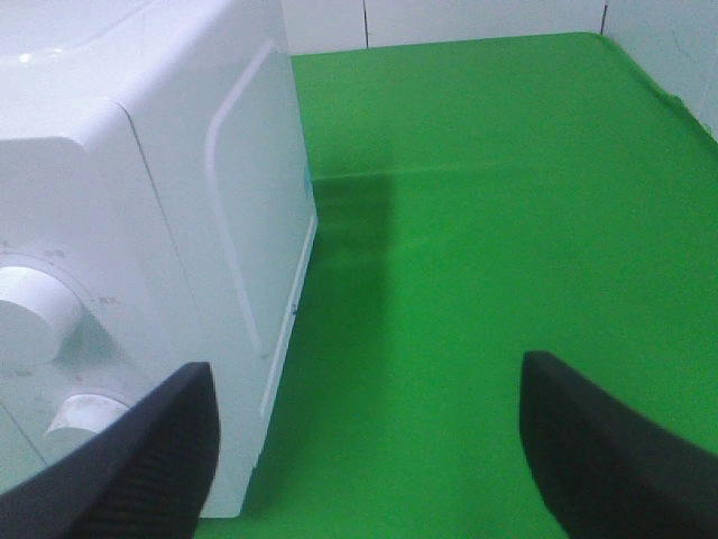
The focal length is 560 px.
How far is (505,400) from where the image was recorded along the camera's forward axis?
380 millimetres

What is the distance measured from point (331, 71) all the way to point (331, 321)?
506mm

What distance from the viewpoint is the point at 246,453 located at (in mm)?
325

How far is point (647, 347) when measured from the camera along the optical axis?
0.404 m

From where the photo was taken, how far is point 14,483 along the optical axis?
67 mm

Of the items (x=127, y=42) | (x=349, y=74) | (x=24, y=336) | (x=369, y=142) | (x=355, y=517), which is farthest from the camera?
(x=349, y=74)

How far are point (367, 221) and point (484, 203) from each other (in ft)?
0.381

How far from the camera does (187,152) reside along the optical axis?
0.252 metres

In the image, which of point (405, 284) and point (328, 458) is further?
point (405, 284)

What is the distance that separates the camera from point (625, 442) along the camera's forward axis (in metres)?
0.086

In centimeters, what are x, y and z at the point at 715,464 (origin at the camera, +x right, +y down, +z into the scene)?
(5.0, 3.0, 8.0)

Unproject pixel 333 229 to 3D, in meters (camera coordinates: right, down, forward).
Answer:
(-0.024, -0.018, 0.531)

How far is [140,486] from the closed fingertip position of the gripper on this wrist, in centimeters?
4.5

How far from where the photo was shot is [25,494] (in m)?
0.064

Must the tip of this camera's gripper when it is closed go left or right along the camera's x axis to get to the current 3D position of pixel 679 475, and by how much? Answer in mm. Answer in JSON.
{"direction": "right", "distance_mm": 43}

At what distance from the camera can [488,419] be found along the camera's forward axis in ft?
1.215

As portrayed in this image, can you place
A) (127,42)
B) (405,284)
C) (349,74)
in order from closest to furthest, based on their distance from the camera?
(127,42), (405,284), (349,74)

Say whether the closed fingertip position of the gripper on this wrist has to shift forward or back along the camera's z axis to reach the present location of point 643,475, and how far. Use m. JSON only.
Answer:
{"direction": "back", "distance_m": 0.041}

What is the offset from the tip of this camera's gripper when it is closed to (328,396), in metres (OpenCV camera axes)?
(-0.022, 0.072, 0.270)

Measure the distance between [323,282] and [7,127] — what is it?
1.025ft

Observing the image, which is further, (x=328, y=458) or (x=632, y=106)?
(x=632, y=106)

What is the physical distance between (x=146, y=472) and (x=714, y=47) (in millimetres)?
700

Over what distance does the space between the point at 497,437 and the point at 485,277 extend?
0.479 feet

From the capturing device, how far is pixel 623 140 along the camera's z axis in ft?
2.069

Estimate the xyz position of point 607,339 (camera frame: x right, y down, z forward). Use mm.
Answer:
(181, 66, 412)

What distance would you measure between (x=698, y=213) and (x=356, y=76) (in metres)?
0.484

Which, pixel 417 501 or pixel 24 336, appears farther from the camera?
pixel 417 501
